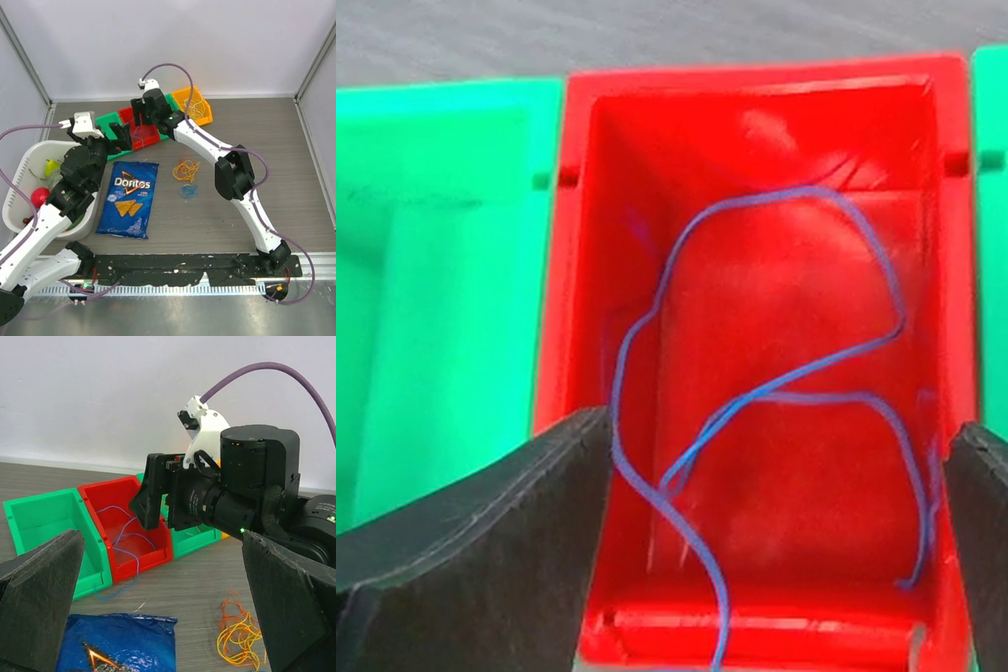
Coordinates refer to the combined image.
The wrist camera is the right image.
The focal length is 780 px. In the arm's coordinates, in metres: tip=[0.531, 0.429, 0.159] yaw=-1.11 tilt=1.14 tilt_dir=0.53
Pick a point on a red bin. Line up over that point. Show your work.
Red bin: at (757, 615)
Going straight down, the gripper lands at: (840, 485)
Offset right in the image ≈ -0.019 m
Offset up in the image ≈ -0.040 m
Image right, in the arm's axes = (cos(yaw), sin(yaw)) = (cos(-1.11), sin(-1.11)) = (0.445, -0.896)
Image up, in the arm's axes = (-sin(yaw), cos(yaw)) = (0.896, 0.445)
Move = offset right × image right + offset up × image up = -0.019 × (0.445, -0.896) + (-0.040) × (0.896, 0.445) = (-0.044, -0.001) m
Goal = tip + move = (0.531, 0.429) + (-0.044, -0.001) = (0.487, 0.428) m
Length of the move = √((-0.044)² + (-0.001)²) = 0.044 m
Lined up before the move (within 0.02 m)? 0.044 ≥ 0.02, so no
